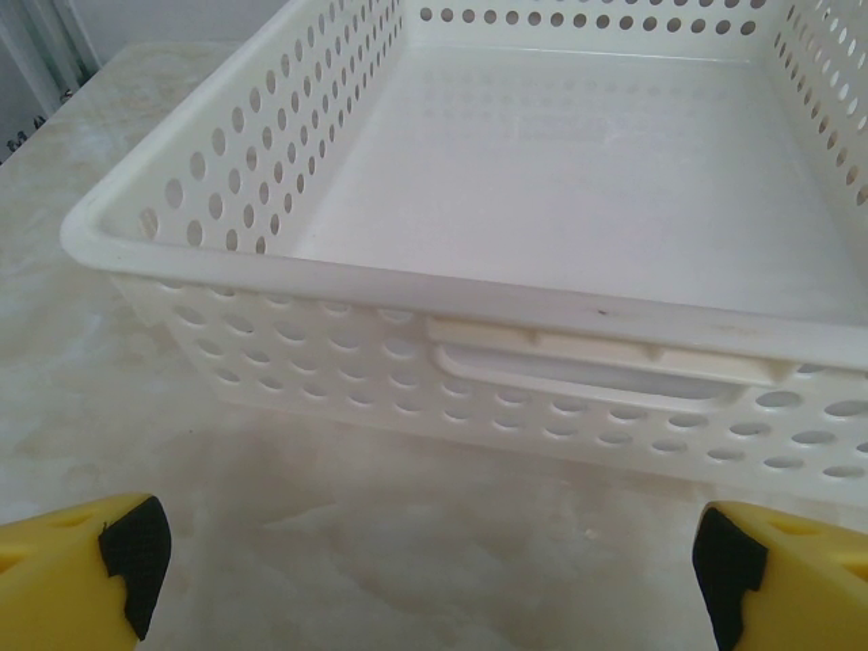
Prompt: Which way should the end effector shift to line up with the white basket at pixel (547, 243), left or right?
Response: Right, I think.

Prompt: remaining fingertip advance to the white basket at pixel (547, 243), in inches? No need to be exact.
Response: 6 in or so.

